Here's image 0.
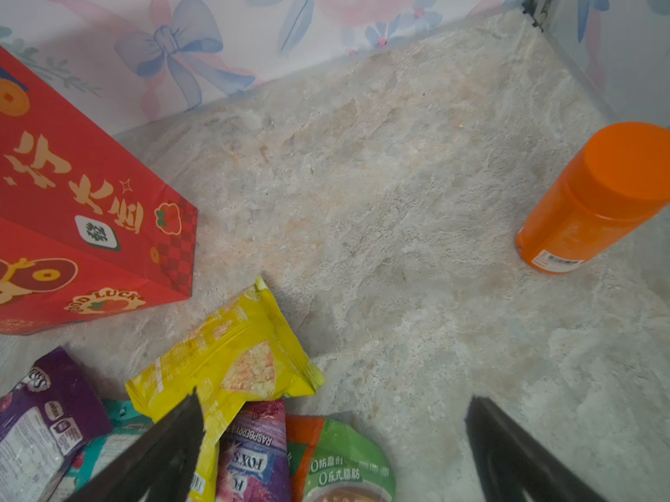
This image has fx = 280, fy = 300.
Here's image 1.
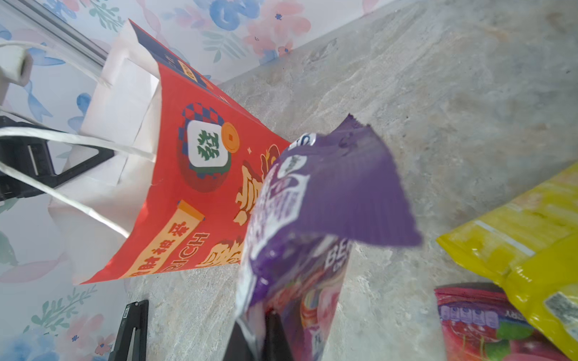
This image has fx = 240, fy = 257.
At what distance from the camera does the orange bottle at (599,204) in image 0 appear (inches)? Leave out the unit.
6.4

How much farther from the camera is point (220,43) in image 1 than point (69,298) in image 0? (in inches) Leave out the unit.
12.0

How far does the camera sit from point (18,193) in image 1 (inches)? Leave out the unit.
7.7

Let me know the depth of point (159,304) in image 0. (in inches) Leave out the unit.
11.9

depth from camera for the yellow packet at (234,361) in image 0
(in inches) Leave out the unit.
8.1

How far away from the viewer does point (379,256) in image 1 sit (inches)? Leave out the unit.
11.7

